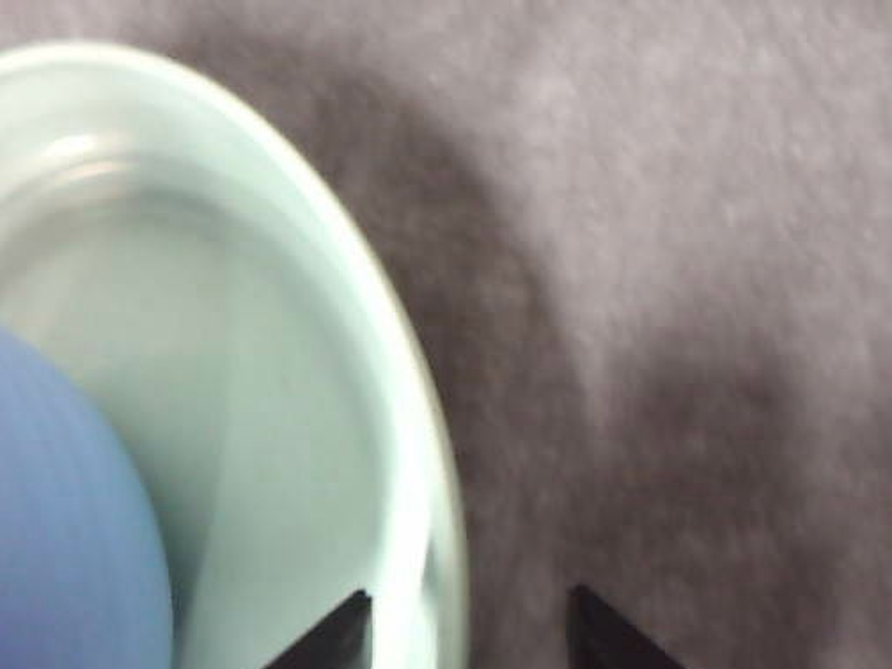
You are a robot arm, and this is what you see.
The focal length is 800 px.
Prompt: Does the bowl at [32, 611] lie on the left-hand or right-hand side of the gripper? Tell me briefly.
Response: From the hand's current position, the bowl at [32, 611] is to the left.

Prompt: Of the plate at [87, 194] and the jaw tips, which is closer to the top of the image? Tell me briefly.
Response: The plate at [87, 194] is nearer the top of the image than the jaw tips.

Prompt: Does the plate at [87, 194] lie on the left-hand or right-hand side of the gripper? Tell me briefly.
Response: From the hand's current position, the plate at [87, 194] is to the left.

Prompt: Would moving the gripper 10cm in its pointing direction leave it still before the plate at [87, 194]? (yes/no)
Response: No.

